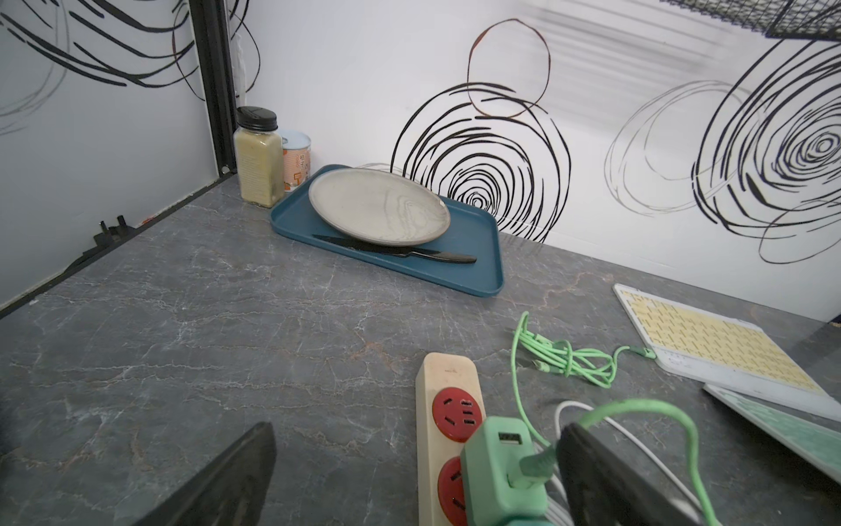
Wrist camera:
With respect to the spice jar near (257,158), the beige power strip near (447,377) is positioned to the right in the frame.
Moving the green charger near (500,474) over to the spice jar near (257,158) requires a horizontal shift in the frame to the left.
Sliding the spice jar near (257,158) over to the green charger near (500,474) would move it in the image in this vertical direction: down.
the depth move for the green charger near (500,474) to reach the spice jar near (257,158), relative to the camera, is farther
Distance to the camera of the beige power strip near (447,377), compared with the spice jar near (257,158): closer.
